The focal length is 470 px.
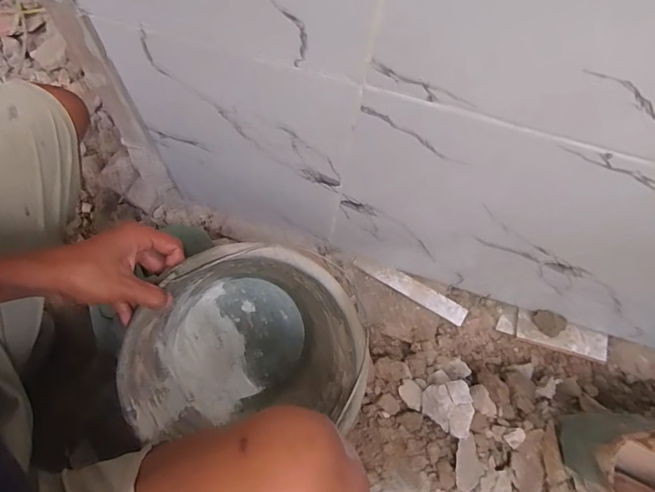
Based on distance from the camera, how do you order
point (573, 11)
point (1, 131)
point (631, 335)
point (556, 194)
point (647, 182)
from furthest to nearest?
point (631, 335)
point (1, 131)
point (556, 194)
point (647, 182)
point (573, 11)

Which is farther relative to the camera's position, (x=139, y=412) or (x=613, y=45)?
(x=139, y=412)

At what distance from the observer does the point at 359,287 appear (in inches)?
30.22

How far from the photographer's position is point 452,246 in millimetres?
624

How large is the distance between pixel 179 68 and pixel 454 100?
0.25 metres

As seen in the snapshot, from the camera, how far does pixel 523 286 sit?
699 mm

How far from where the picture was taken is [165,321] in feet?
1.78

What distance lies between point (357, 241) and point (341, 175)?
0.19 metres

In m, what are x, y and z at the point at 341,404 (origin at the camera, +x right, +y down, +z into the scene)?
(0.014, 0.173, 0.531)

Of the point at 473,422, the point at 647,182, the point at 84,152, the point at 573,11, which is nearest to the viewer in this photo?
the point at 573,11

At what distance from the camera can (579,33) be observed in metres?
0.29

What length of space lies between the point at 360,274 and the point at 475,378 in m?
0.23

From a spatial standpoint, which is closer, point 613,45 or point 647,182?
point 613,45

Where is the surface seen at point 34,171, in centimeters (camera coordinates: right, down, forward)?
(-33.5, -8.5, 51.3)

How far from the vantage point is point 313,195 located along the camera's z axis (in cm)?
60.2

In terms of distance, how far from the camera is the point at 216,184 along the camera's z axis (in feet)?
2.20

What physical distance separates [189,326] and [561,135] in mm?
482

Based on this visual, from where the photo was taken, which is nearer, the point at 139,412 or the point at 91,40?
the point at 91,40

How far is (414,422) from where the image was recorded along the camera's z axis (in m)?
0.67

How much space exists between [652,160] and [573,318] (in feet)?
1.36

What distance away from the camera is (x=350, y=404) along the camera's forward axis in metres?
0.52

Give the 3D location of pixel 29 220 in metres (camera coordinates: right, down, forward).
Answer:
(-0.341, -0.029, 0.515)

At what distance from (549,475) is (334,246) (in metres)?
0.42
